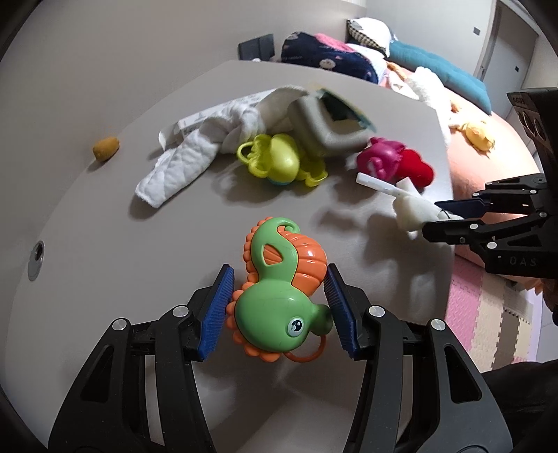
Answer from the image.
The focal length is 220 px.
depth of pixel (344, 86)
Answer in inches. 13 in
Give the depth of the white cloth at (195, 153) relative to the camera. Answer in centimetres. 19 cm
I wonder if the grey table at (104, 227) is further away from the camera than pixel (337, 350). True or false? True
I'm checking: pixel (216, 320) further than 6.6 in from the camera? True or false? False
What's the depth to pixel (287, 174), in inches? 7 in
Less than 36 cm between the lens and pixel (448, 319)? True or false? False
